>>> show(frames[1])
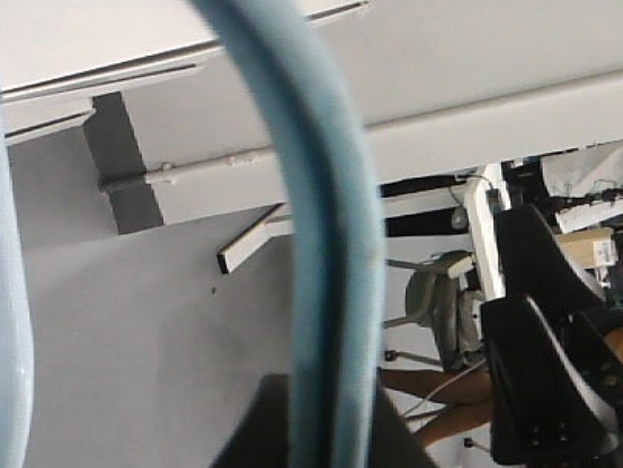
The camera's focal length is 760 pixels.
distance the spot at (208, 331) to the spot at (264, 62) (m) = 1.93
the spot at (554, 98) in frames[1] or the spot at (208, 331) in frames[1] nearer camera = spot at (554, 98) in frames[1]
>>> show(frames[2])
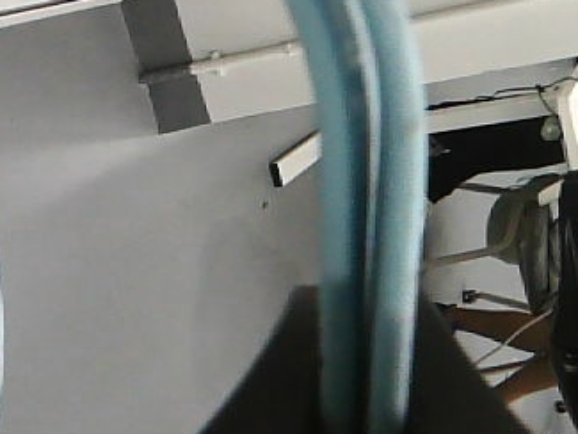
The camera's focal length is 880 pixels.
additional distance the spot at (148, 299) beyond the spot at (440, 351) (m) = 1.55
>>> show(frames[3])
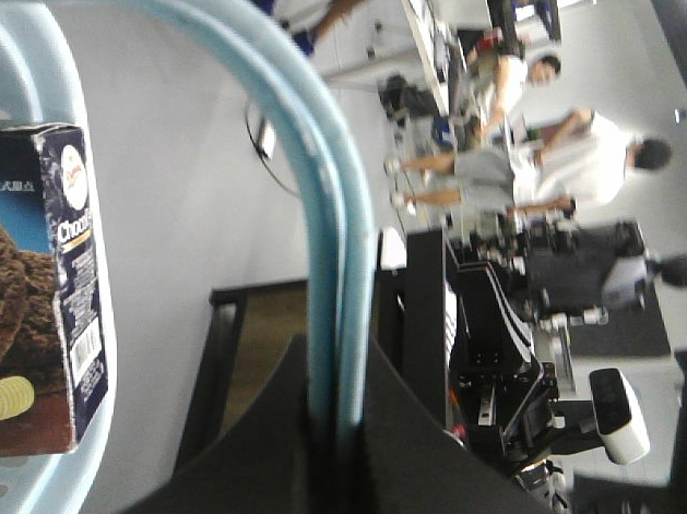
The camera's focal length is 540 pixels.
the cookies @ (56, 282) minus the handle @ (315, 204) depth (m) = 0.12
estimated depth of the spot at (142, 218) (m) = 1.48
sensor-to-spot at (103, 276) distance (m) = 0.27
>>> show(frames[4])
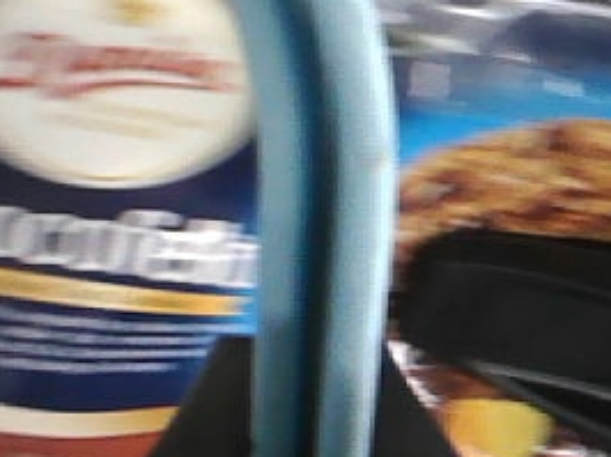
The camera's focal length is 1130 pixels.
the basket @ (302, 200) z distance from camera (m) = 0.10
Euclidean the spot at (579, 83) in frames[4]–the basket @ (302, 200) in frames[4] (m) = 0.10
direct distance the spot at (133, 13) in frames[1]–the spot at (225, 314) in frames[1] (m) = 1.55
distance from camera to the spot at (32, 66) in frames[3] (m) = 0.21
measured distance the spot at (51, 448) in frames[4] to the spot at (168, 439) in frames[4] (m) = 0.08
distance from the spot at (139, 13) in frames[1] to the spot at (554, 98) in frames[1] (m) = 0.90
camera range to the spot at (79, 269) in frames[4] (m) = 0.15
